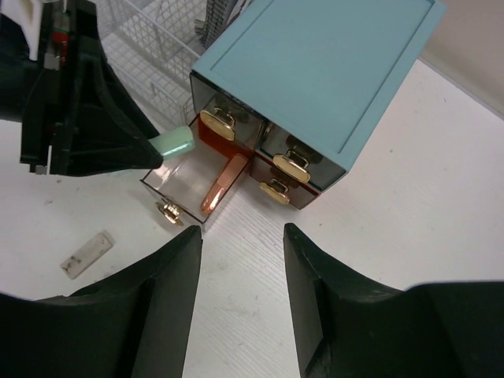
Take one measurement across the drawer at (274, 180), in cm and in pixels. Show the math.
Real size ≈ 7.9 cm
Opposite edges: (251, 165), (307, 203)
Apparent size = sqrt((307 - 251)^2 + (203 - 165)^2) = 68 px
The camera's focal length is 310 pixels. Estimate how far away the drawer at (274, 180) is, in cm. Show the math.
Depth = focal length * real size / apparent size = 310 * 7.9 / 68 = 36.0 cm
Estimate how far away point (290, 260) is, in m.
0.124
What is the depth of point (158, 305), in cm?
8.3
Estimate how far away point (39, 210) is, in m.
0.360
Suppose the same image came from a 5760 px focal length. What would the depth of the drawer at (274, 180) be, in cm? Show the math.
Depth = focal length * real size / apparent size = 5760 * 7.9 / 68 = 669.2 cm
